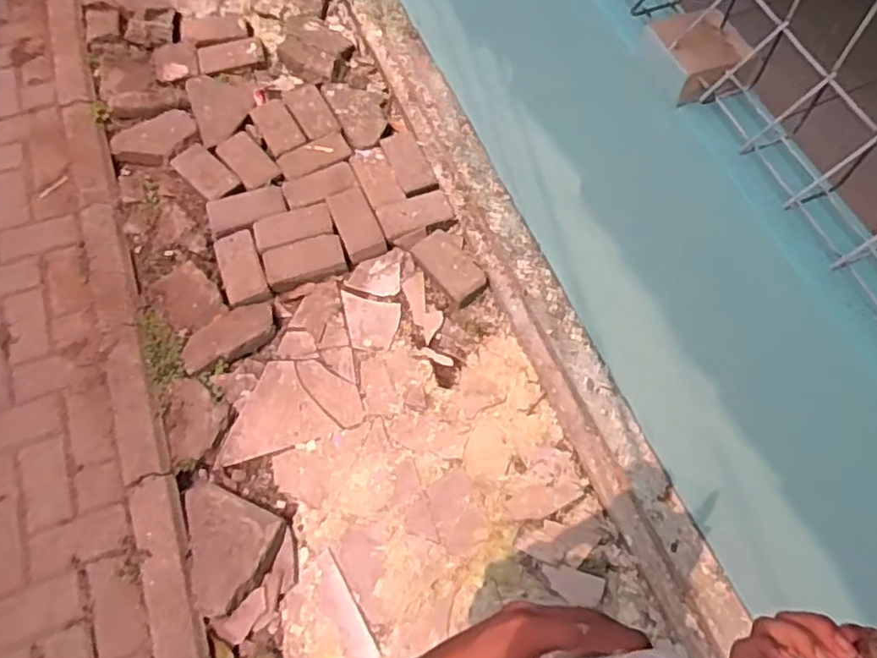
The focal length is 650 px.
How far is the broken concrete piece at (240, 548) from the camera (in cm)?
143.7
